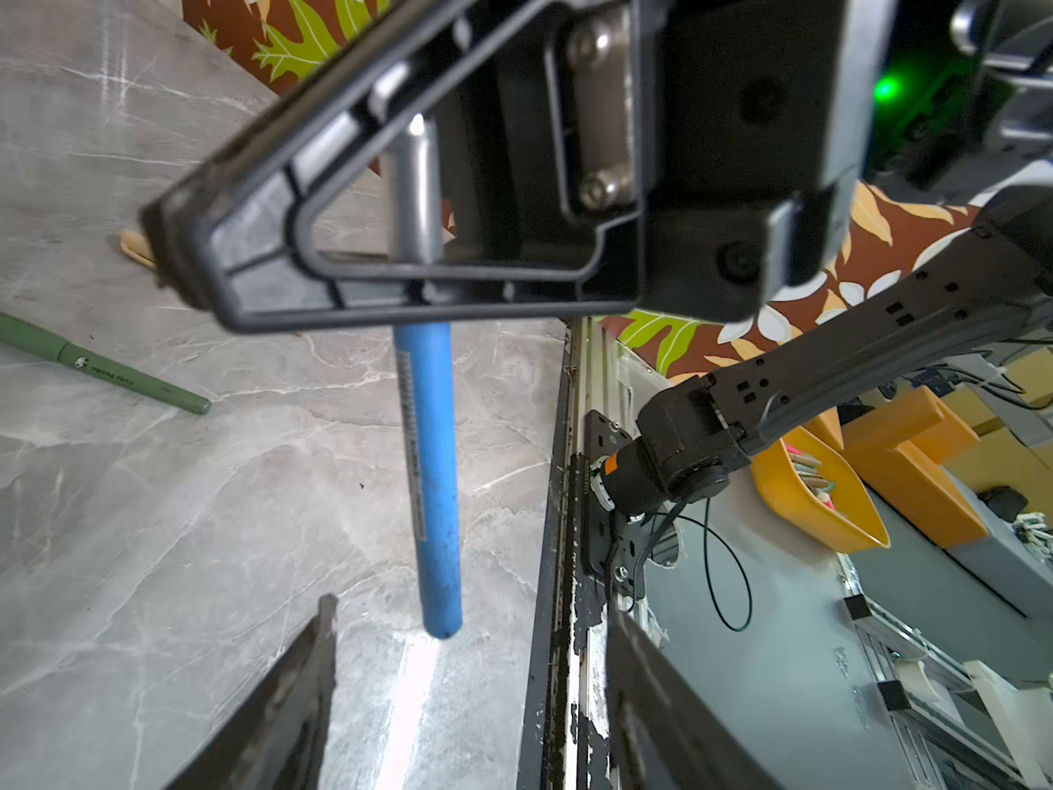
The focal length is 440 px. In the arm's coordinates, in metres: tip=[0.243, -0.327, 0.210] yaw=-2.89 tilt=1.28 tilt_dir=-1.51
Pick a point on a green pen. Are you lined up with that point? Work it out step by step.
Green pen: at (66, 355)
Where the gripper would land if lowered straight down: (263, 752)
Offset right in the image ≈ -0.163 m
Offset up in the image ≈ 0.162 m
Image right, in the arm's axes = (cos(yaw), sin(yaw)) = (cos(-2.89), sin(-2.89)) = (-0.969, -0.249)
Image up, in the arm's axes = (-sin(yaw), cos(yaw)) = (0.249, -0.969)
Move = offset right · image right + offset up · image up = -0.163 · (-0.969, -0.249) + 0.162 · (0.249, -0.969) = (0.198, -0.116) m
New position = tip + move = (0.243, -0.327) + (0.198, -0.116) = (0.441, -0.443) m
Distance to move = √(0.198² + (-0.116)²) = 0.229 m
Lined up (within 0.02 m)? 0.229 ≥ 0.02, so no
